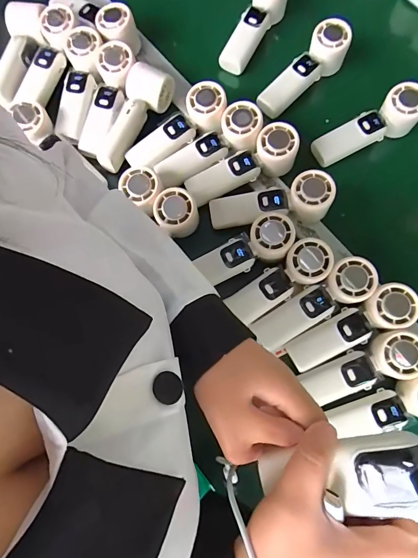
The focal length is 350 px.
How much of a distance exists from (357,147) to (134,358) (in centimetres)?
47.3

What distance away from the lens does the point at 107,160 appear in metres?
0.499

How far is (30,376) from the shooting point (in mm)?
142

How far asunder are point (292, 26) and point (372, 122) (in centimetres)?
24.5

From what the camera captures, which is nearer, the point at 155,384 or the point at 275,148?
the point at 155,384

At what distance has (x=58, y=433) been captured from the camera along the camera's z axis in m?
0.147

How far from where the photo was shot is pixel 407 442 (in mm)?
199

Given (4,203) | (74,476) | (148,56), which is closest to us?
(74,476)

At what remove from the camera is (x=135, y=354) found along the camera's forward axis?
198 mm

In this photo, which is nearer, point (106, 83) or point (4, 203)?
point (4, 203)

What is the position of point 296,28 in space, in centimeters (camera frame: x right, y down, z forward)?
(15.0, -42.9, 60.2)

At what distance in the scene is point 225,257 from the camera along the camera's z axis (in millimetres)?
460

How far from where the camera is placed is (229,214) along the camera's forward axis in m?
0.491

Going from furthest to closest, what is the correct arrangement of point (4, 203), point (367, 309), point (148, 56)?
point (148, 56) → point (367, 309) → point (4, 203)

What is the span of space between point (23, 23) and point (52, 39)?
59 mm

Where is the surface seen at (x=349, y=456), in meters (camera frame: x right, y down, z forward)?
(0.085, 0.107, 0.212)

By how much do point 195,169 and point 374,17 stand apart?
1.532 feet

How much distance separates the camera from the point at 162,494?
0.179 m

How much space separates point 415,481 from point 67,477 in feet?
0.586

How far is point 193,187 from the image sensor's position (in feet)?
1.649

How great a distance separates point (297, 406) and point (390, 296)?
25.2 centimetres

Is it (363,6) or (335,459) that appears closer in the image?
(335,459)

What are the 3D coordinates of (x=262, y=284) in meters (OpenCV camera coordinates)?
(0.068, 0.007, 0.450)
